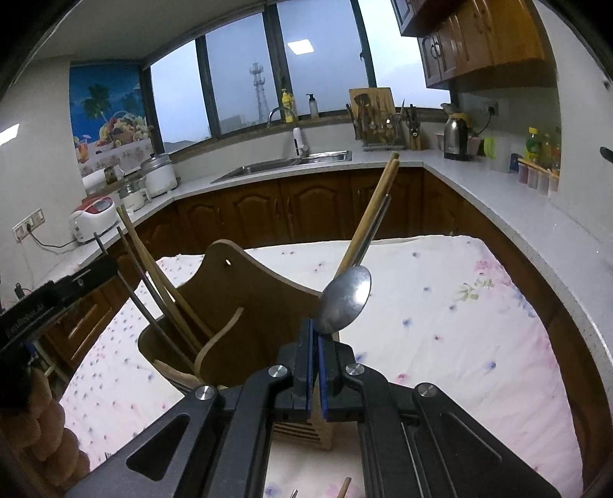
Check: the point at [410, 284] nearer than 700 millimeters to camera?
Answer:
Yes.
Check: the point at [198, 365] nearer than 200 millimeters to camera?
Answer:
Yes.
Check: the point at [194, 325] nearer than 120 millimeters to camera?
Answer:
No.
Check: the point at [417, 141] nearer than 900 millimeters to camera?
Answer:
No.
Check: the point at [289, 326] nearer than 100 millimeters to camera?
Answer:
No.
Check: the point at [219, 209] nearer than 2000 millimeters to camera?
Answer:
Yes.
